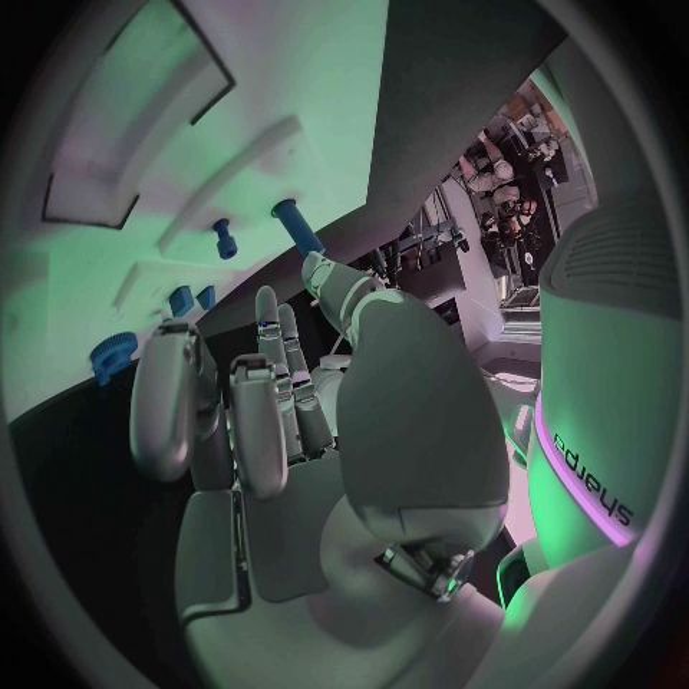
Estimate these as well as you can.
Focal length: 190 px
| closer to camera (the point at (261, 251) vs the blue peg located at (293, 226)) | The blue peg located at (293, 226) |
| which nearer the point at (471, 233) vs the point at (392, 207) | The point at (392, 207) |
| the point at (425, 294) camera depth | 56.8 in |
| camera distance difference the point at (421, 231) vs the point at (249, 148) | 47.9 in |
